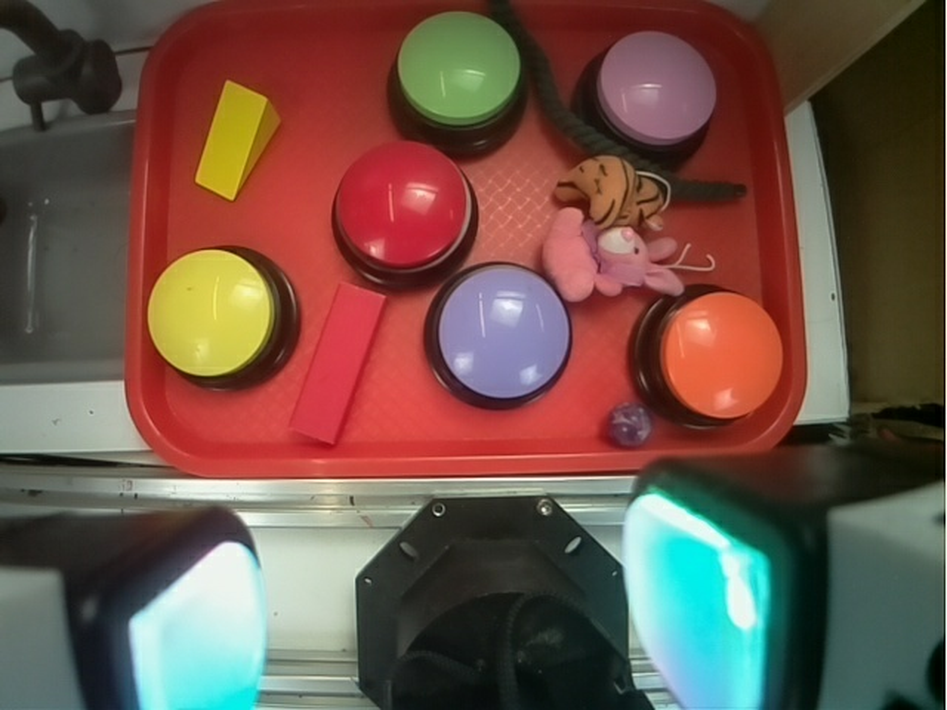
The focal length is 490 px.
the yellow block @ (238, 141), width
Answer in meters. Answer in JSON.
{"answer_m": 0.034}
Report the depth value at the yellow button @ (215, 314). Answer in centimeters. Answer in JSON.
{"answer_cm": 26.5}
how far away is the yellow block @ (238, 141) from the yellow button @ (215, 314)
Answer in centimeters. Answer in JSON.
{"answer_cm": 11.0}
